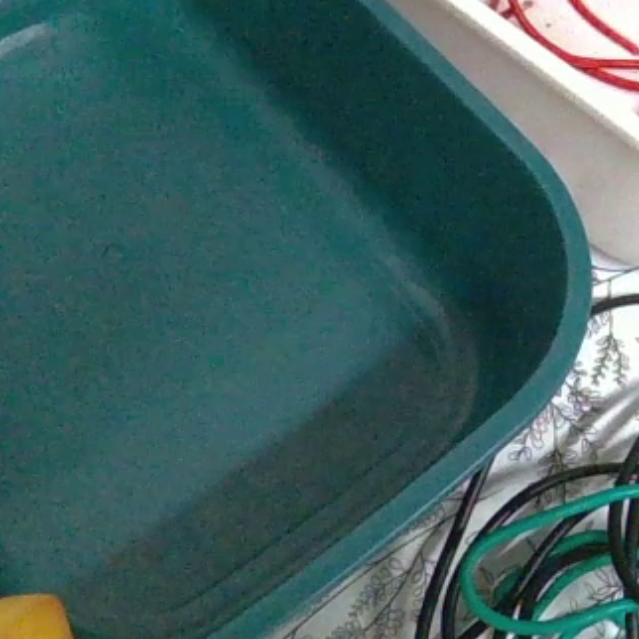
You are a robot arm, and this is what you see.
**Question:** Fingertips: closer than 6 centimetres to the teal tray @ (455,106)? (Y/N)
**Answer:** N

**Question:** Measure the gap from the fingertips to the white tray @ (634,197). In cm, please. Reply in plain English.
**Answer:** From the end effector fingertips to the white tray @ (634,197) it is 13.8 centimetres.

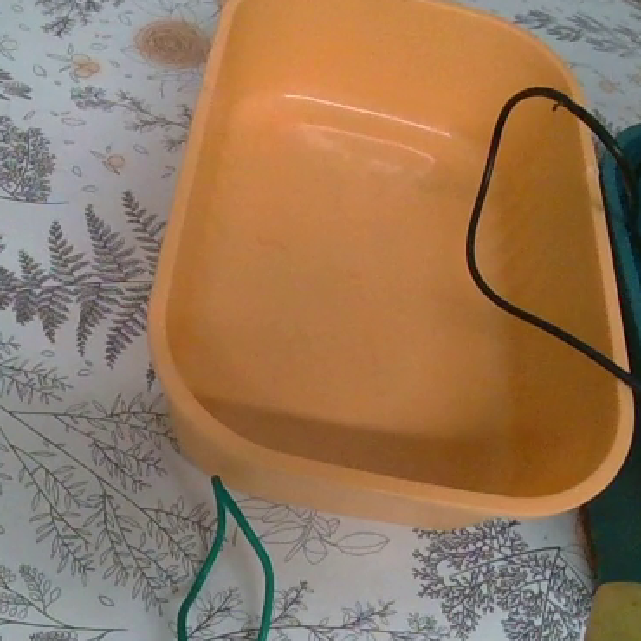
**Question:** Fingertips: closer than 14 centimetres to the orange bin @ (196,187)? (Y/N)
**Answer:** N

